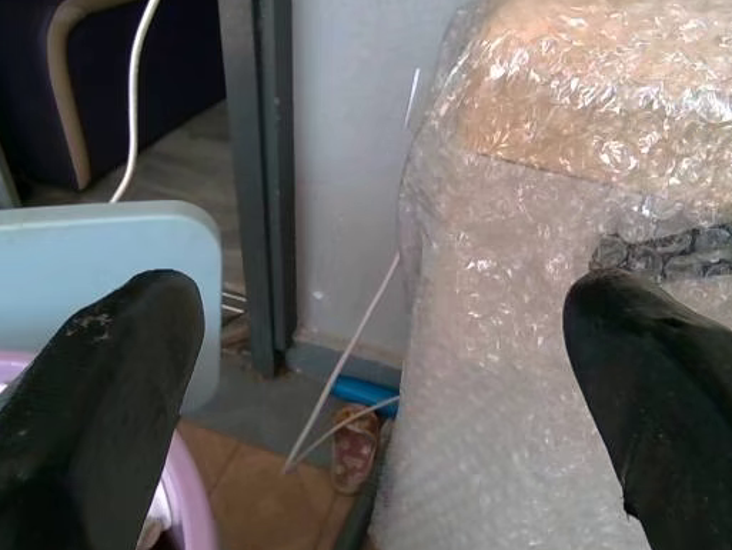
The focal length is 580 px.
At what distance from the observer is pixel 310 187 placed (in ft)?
2.957

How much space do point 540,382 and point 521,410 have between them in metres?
0.017

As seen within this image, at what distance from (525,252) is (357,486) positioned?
0.785 meters

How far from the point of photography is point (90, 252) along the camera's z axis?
0.399m

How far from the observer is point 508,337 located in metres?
0.228

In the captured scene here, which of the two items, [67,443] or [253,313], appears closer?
[67,443]

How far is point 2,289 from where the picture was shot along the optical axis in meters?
0.395

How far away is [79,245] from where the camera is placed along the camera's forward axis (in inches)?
15.54

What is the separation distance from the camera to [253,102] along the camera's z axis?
31.37 inches

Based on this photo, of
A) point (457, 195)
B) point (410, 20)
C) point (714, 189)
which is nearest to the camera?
point (714, 189)

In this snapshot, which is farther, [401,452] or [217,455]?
[217,455]

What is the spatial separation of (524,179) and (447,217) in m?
0.039

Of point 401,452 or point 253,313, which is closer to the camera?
point 401,452

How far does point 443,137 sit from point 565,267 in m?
0.066

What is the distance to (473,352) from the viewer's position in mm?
245

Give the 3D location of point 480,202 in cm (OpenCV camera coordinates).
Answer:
(4.3, -2.7, 21.8)

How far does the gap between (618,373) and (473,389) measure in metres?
0.171

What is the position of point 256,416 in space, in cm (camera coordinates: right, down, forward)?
(-19.6, 25.2, 101.8)

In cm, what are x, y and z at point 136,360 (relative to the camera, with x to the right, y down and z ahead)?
(-3.0, 1.1, 7.3)

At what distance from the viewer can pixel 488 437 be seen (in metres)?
0.253

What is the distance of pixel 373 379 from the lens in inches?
39.09

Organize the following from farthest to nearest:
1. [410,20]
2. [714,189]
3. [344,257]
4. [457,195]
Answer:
[344,257], [410,20], [457,195], [714,189]

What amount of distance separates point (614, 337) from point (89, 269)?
0.396m
